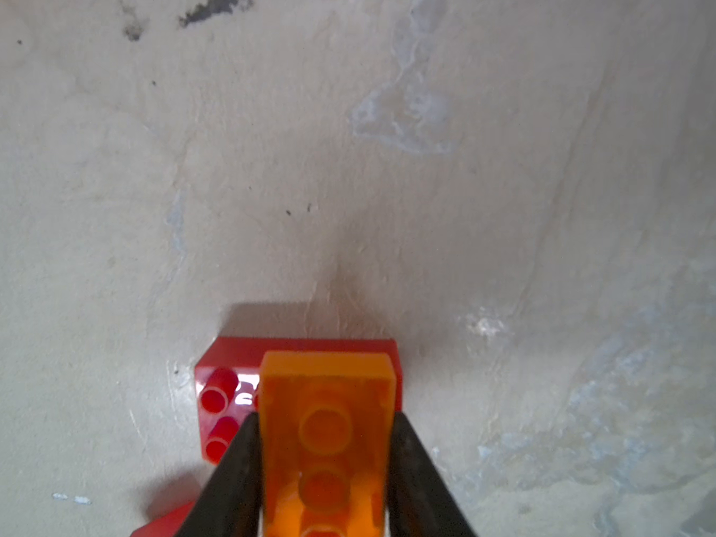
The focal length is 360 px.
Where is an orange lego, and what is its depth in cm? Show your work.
Location: (325, 396)
Edges: (262, 456), (387, 456)
Size in the image = 387 - 262 = 125 px
Real size ~ 2.9 cm
Depth = focal length * real size / size in the image = 360 * 2.9 / 125 = 8.4 cm
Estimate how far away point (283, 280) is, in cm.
12.3
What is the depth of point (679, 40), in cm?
10.0
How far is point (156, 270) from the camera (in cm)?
12.6
